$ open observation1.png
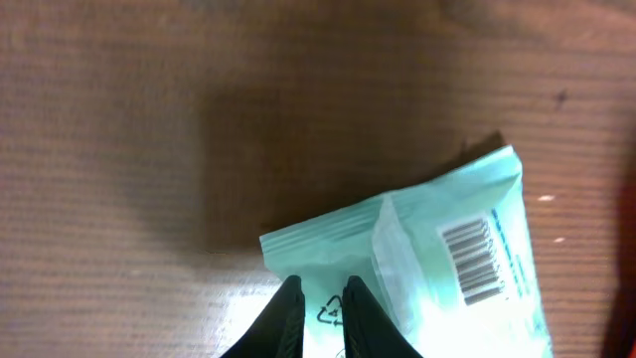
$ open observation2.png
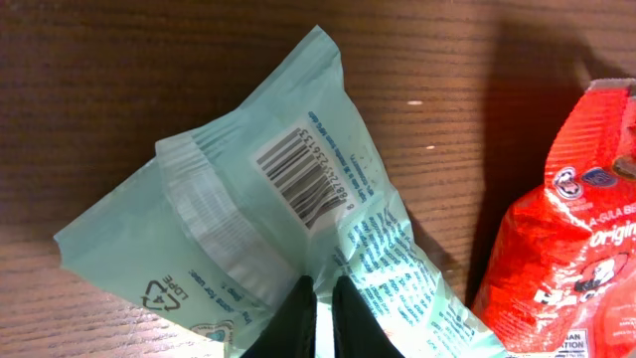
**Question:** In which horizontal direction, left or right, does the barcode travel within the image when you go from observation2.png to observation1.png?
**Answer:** right

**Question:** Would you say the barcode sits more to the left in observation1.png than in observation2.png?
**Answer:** no

